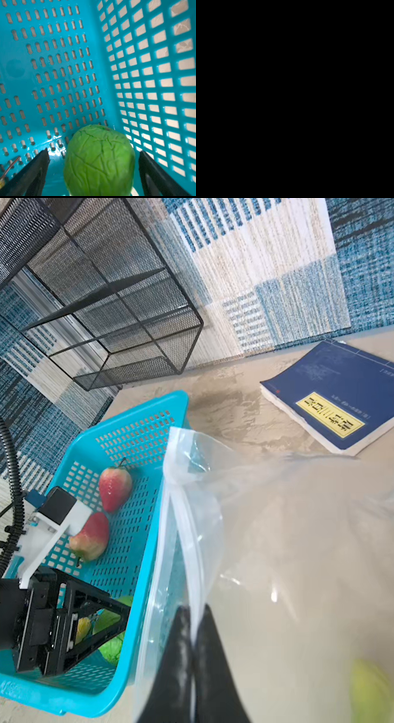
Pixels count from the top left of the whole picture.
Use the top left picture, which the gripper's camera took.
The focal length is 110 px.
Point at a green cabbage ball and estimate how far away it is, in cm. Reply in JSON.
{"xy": [99, 161], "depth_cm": 8.3}
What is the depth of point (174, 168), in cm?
9.8
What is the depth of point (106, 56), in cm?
13.3
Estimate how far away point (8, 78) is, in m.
0.12
